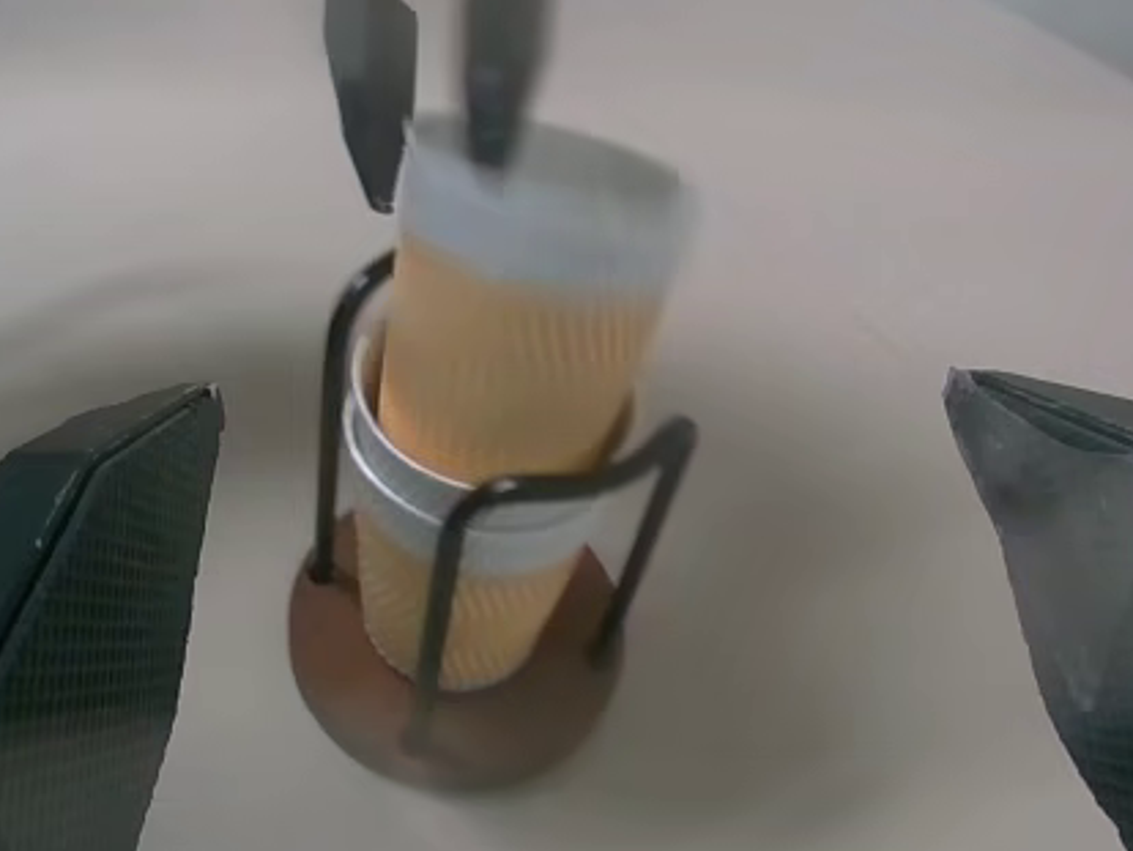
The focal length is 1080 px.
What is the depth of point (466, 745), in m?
0.306
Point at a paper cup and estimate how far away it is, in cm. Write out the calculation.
Position in the image: (537, 269)
Opposite edges: (393, 292), (657, 319)
Span in pixels = √((657 − 393)² + (319 − 292)²) = 265 px
Physical span ≈ 6.1 cm
Distance = focal length × physical span / span in pixels = 1080 × 6.1 / 265 = 24.9 cm
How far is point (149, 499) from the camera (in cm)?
8.2
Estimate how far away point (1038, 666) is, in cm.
8.6
